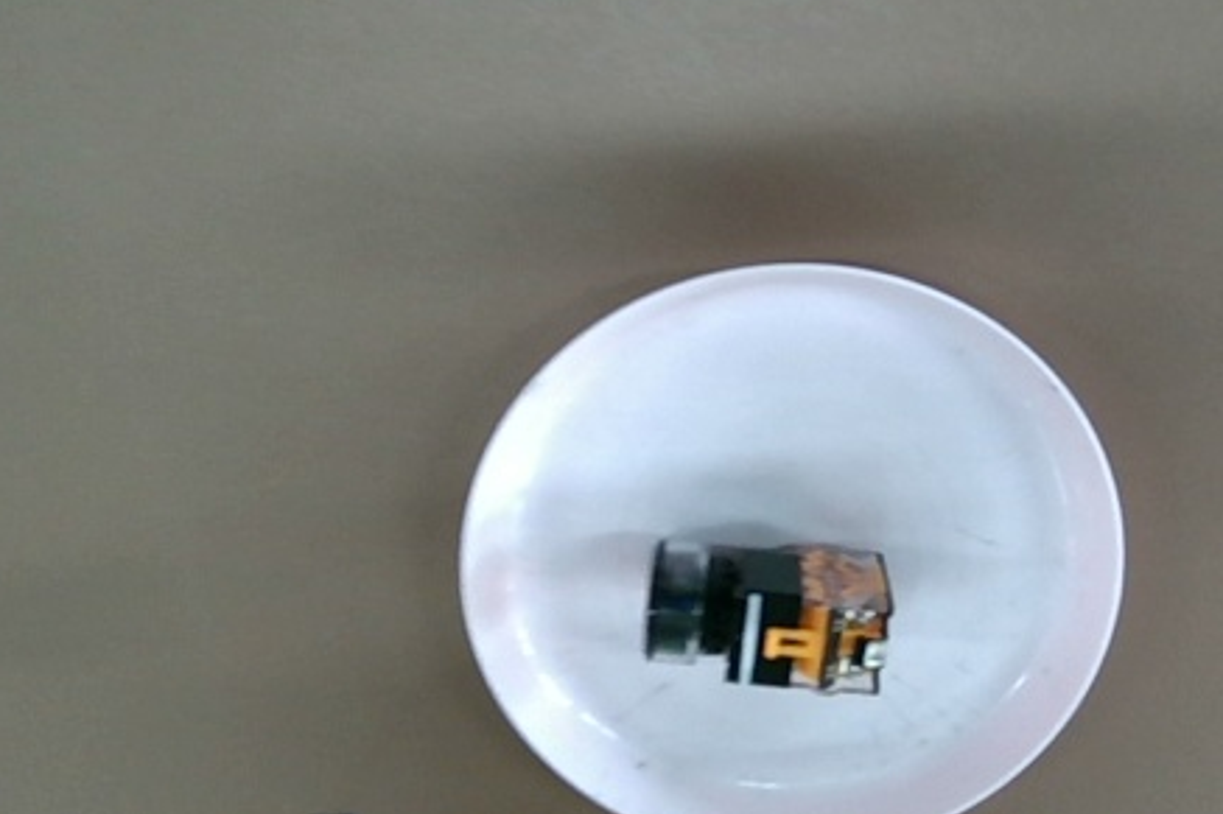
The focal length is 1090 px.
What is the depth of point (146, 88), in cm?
27.3
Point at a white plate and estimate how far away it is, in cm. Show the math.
Location: (762, 404)
Opposite edges: (463, 560), (1120, 560)
Apparent size = 1120 - 463 = 657 px
Real size: about 18.4 cm
Distance from the camera = focal length * real size / apparent size = 1090 * 18.4 / 657 = 30.5 cm
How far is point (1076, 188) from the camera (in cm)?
28.5
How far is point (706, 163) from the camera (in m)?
0.282
